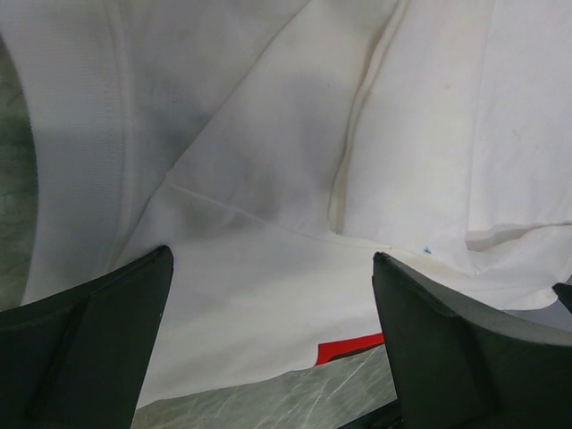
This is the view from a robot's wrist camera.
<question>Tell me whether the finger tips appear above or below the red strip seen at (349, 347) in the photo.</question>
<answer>Above.</answer>
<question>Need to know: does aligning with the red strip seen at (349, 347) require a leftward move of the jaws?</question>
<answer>No.</answer>
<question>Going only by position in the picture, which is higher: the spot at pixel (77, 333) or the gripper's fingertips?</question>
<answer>The gripper's fingertips.</answer>
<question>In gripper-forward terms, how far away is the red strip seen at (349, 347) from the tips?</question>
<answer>~15 mm.</answer>
